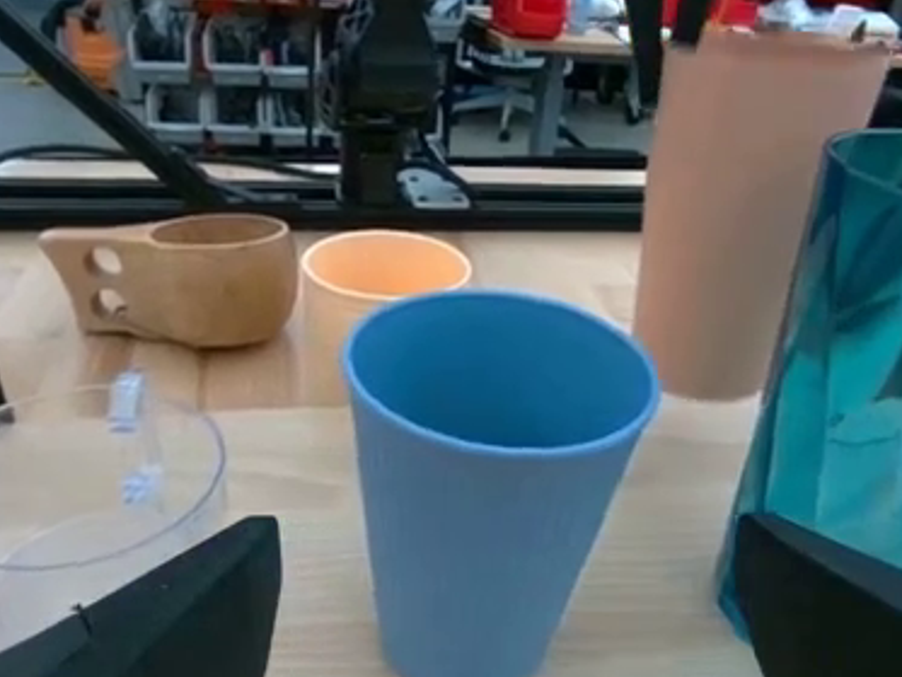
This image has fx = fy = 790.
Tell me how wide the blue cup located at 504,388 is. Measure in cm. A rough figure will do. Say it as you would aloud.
seven centimetres
